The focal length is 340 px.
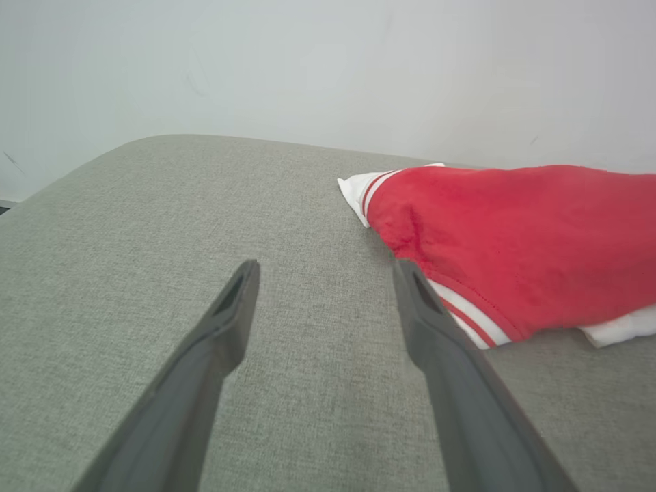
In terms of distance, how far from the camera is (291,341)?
18.0cm

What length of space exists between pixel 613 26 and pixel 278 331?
62.5cm

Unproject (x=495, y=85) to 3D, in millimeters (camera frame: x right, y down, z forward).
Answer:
(261, -249, 521)

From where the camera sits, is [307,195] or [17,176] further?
[17,176]

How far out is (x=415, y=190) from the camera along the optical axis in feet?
0.714

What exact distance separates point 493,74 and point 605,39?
15.6cm

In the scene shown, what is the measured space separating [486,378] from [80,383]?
186mm

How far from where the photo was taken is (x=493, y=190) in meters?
0.218

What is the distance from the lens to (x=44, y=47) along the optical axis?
562mm

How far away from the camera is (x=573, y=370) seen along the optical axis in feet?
0.572

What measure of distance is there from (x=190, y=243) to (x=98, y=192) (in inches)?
5.60

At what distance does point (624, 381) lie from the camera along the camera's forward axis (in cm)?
17.0

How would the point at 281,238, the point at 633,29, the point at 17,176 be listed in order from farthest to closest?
the point at 17,176 → the point at 633,29 → the point at 281,238

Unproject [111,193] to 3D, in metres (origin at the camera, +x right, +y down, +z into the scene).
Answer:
(-0.200, -0.049, 0.301)

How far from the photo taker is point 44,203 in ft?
0.961

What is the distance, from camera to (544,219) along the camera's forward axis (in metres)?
0.200

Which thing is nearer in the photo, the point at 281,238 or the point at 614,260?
the point at 614,260

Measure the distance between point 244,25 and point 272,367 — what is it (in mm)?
542

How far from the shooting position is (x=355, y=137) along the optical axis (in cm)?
58.8

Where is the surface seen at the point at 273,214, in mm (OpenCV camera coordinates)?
(-44, -26, 272)

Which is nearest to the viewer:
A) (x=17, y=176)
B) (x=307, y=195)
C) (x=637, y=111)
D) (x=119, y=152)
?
(x=307, y=195)

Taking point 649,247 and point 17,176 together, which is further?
point 17,176

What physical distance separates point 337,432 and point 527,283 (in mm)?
126
